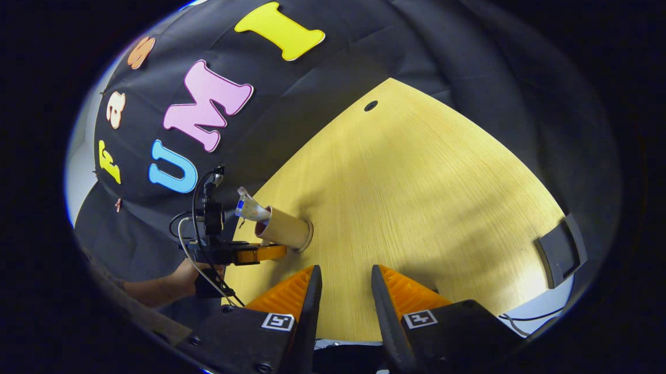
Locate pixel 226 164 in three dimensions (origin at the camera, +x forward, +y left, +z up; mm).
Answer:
(741, 480, 115)

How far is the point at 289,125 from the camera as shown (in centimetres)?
66.7

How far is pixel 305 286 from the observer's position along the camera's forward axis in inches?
4.54

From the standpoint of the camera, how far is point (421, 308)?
7.6cm

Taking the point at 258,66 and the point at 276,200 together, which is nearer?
the point at 258,66

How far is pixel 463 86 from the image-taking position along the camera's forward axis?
1.266ft

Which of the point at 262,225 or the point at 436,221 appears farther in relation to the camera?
the point at 262,225

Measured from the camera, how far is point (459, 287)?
5.27 inches

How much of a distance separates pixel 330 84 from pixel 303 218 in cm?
50.4

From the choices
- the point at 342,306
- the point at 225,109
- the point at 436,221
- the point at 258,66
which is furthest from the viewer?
the point at 225,109

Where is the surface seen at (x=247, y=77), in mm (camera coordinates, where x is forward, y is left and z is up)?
(478, 289, 411)

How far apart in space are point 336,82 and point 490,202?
0.610m

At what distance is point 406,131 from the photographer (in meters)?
0.329

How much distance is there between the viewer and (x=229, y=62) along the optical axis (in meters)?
0.408

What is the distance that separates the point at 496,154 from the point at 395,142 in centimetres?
19.9

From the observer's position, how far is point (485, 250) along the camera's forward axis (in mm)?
135

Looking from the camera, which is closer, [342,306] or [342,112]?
[342,306]

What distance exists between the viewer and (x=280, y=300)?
9.4cm

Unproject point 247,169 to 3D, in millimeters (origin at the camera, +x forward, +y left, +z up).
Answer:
(795, 391, 93)

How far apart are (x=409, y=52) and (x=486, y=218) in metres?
0.645

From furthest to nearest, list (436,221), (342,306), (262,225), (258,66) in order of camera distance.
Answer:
(258,66)
(262,225)
(342,306)
(436,221)

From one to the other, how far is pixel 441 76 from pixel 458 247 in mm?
632

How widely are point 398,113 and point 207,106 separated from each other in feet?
2.109
